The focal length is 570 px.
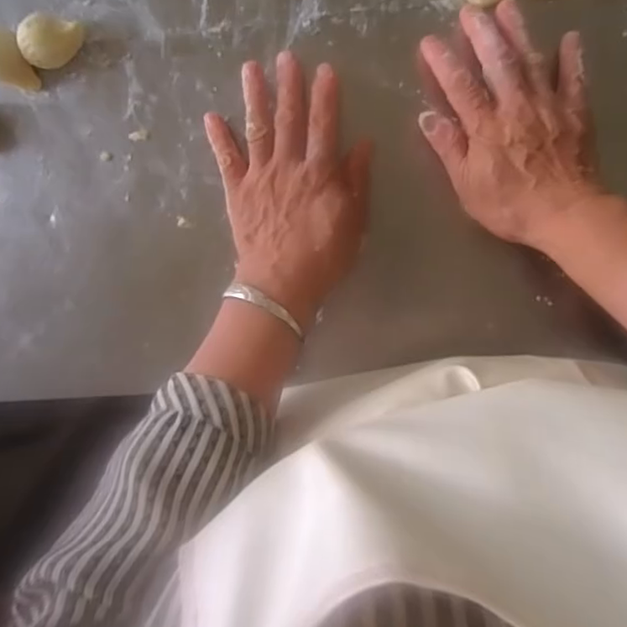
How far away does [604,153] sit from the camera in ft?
1.369

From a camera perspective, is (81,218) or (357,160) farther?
(81,218)

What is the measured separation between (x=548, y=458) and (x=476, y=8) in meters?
0.333

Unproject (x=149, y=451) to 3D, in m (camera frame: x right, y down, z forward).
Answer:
(-0.094, 0.074, 0.340)

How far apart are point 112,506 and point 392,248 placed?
0.286 meters

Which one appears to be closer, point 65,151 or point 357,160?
point 357,160

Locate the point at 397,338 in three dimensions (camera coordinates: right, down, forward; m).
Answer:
(0.071, 0.016, 0.503)

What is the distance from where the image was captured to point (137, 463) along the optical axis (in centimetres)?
33.8

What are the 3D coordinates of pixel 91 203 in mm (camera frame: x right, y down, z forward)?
(-183, -94, 456)

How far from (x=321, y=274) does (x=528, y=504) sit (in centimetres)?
21.4

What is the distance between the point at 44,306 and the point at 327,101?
0.935ft

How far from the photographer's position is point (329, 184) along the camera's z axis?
0.396m

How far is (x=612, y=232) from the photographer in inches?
13.64

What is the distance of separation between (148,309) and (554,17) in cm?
38.8

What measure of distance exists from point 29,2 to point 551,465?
498mm

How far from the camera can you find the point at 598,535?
20.4cm

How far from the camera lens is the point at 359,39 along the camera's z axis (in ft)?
1.381

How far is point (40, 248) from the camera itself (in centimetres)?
46.7

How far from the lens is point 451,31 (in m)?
0.417

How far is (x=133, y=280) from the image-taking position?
463 mm
